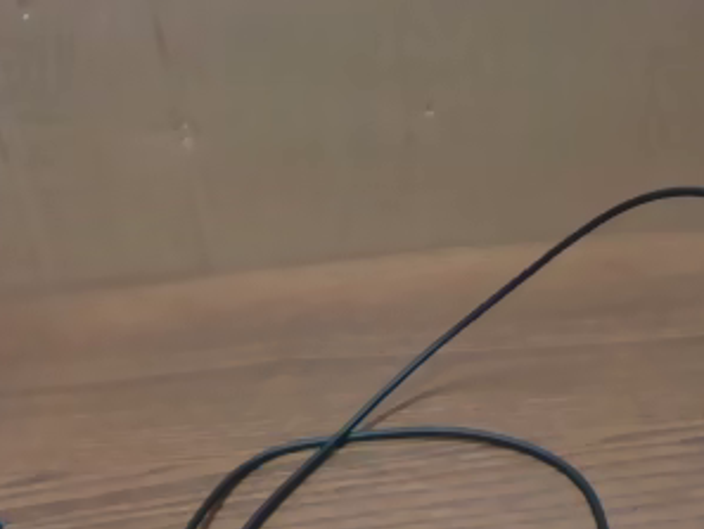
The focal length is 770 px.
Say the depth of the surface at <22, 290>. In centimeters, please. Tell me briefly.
The distance from the camera to the surface at <22, 290> is 67.4 cm.

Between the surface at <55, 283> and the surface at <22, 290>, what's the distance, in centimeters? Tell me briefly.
As the crow flies, the surface at <55, 283> to the surface at <22, 290> is 3.2 cm.

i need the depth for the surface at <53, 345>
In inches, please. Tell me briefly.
The range from the camera to the surface at <53, 345> is 22.5 in.

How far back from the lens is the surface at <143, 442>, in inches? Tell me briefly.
The surface at <143, 442> is at a depth of 17.4 in.

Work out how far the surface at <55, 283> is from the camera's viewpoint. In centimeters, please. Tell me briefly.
In camera coordinates, the surface at <55, 283> has a depth of 67.0 cm.

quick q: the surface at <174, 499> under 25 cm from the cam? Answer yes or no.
no

